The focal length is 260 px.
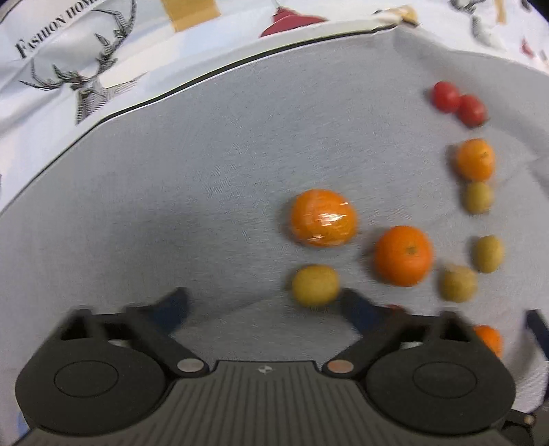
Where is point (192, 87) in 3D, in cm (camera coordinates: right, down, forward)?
(-6.9, -13.0, 20.2)

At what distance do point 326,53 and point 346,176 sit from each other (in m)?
0.14

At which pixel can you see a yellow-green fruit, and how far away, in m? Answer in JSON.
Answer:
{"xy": [315, 285], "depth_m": 0.140}

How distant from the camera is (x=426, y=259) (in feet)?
0.42

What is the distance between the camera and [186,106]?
196 millimetres

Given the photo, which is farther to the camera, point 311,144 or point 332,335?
point 311,144

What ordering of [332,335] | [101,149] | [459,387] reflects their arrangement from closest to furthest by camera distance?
[459,387], [332,335], [101,149]

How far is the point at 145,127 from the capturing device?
196 mm

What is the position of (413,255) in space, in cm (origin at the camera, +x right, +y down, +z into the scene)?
(8.3, 1.4, 12.8)

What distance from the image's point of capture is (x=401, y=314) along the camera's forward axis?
8.6 centimetres

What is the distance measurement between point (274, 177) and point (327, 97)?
0.288 feet

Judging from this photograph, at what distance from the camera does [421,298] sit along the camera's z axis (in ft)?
0.47

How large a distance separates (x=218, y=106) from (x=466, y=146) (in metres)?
0.21

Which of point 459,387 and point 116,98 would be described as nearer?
point 459,387

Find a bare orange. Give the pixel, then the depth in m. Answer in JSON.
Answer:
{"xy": [403, 256], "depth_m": 0.130}

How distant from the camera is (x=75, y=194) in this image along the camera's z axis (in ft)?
0.61

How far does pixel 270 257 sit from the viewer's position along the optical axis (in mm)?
159

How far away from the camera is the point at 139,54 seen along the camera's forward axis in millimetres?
228

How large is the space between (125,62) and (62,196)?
17.8 cm
